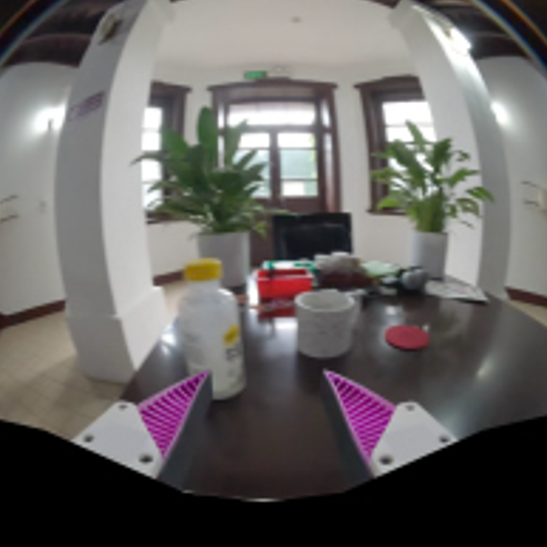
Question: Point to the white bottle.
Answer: (x=213, y=333)

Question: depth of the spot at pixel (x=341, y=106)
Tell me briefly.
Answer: Approximately 303 cm.

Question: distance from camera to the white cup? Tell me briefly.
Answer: The camera is 34 cm from the white cup.

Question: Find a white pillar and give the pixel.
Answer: (x=117, y=188)

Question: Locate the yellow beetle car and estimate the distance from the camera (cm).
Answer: I'd need a view that shows the yellow beetle car, and this one doesn't.

